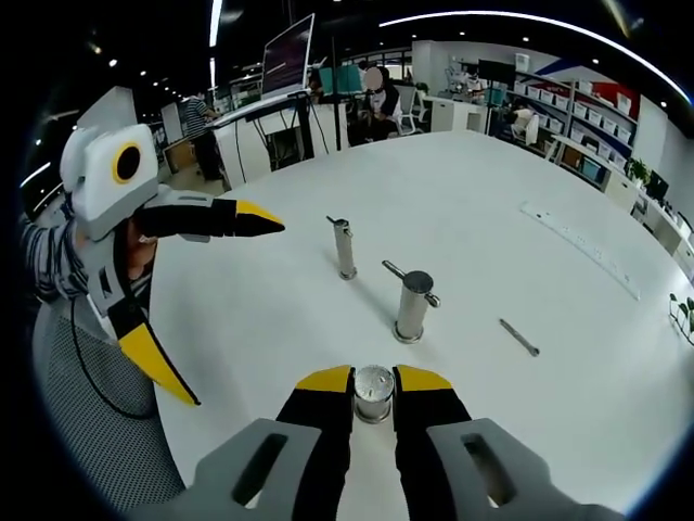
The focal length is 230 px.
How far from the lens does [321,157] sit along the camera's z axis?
1.679 ft

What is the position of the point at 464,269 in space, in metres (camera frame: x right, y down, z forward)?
(0.112, 0.004, 0.231)

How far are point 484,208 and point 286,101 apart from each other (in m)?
0.52

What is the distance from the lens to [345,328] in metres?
0.19

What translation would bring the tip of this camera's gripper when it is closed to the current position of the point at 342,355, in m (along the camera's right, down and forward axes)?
(-0.019, 0.009, 0.047)

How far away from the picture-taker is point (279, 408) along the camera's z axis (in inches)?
5.50

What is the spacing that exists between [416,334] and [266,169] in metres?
2.02

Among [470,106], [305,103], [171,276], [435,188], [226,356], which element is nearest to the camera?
[226,356]

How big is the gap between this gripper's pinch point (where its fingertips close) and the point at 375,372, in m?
0.02

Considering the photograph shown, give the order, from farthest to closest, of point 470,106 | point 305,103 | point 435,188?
point 470,106 → point 305,103 → point 435,188

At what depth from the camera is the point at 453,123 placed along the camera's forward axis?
260.7cm

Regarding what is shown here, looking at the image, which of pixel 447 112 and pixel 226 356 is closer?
pixel 226 356

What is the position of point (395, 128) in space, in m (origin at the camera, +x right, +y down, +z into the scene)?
(0.363, -1.445, 2.103)

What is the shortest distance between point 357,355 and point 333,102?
1.95 m

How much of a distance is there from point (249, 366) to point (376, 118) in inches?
96.36

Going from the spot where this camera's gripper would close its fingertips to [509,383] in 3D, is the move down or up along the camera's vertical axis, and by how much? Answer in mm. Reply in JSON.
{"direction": "down", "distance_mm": 34}

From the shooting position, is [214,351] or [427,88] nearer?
[214,351]

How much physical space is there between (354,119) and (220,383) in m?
2.45

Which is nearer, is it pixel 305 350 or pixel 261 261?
pixel 305 350

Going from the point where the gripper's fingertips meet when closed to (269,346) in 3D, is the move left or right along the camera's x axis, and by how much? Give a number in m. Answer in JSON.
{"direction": "left", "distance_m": 0.083}

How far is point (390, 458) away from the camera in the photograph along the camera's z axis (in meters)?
0.11

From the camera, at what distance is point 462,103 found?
2.48m

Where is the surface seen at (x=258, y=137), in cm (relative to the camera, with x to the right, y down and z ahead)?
(-84.9, -106.5, 155.8)

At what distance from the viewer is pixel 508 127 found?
292.1cm

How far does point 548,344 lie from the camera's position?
155 millimetres

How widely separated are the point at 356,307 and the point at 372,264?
58mm

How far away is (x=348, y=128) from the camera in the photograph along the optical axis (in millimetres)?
2021
